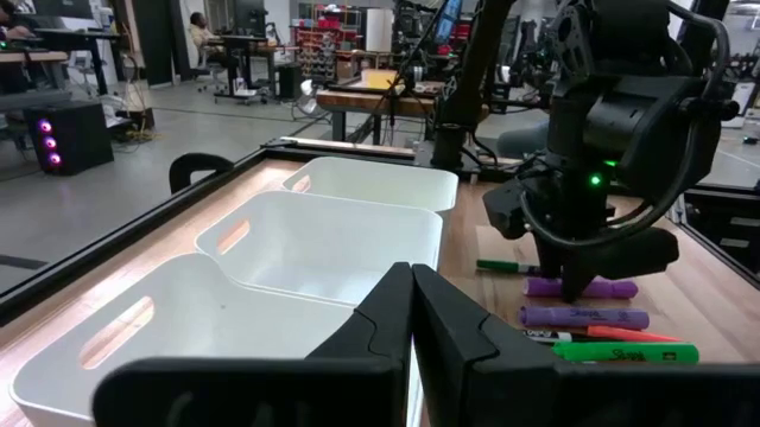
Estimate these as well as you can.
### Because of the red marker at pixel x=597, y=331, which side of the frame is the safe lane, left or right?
left

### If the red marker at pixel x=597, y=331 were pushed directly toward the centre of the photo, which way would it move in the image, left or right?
left

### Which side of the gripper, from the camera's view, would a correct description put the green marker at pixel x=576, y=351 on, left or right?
right

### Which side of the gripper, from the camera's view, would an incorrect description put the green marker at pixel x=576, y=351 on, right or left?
left

